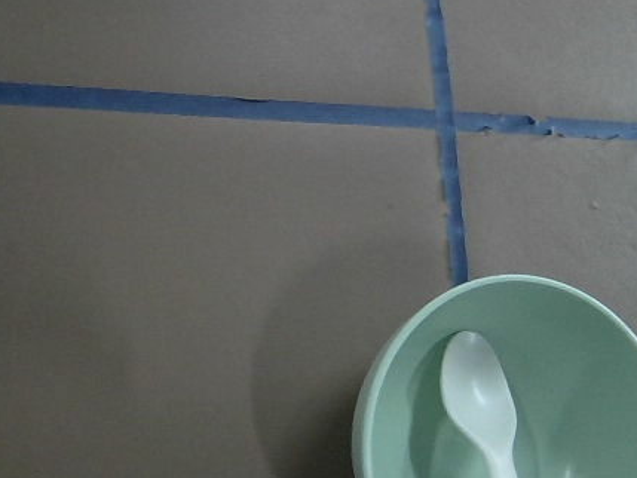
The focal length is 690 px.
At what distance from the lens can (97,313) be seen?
0.900 feet

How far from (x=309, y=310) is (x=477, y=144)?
0.121 meters

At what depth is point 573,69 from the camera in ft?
1.229

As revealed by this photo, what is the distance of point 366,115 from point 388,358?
0.426 feet

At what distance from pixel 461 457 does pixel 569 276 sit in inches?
4.22

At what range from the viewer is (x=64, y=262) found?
10.80 inches

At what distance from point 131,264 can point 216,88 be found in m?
0.089

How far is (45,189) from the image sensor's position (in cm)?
27.8

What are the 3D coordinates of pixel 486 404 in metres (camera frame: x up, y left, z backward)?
(-0.071, -0.072, -0.300)

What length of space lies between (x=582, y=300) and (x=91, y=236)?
0.657ft

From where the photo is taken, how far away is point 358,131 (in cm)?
32.8

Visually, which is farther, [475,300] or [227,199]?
[227,199]

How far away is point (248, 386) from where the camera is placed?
28.8 centimetres

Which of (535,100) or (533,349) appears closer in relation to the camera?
(533,349)

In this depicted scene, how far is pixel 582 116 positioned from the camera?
370mm

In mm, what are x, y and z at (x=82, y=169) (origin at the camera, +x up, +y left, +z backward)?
(29, 99, -284)

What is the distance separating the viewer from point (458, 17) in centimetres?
35.9

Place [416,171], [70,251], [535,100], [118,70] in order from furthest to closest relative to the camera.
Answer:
[535,100], [416,171], [118,70], [70,251]

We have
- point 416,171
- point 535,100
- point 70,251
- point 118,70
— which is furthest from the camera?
point 535,100

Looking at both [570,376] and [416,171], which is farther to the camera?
[416,171]

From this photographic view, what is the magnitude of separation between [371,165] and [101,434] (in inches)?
6.64

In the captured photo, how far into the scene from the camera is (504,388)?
1.006 feet

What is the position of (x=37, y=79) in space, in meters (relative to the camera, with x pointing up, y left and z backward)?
(0.067, 0.118, -0.286)
